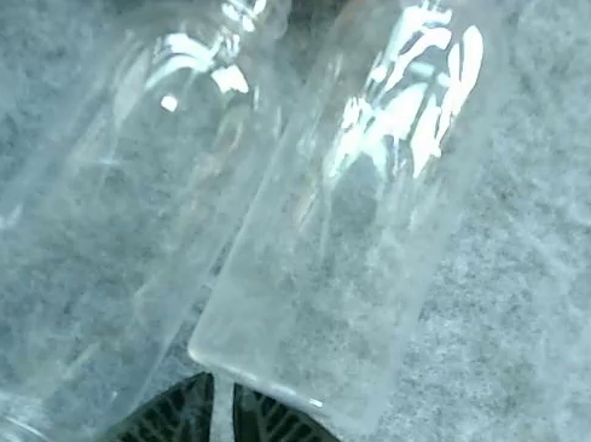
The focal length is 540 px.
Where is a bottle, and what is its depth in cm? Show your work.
Location: (311, 313)
Opposite edges: (275, 154), (449, 229)
Size in pixels = sqrt((449 - 275)^2 + (229 - 154)^2) = 189 px
Actual size ≈ 5.0 cm
Depth = focal length * actual size / size in pixels = 540 * 5.0 / 189 = 14.3 cm
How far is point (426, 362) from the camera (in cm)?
14.0
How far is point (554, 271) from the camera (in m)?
0.149
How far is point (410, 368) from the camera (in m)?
0.140
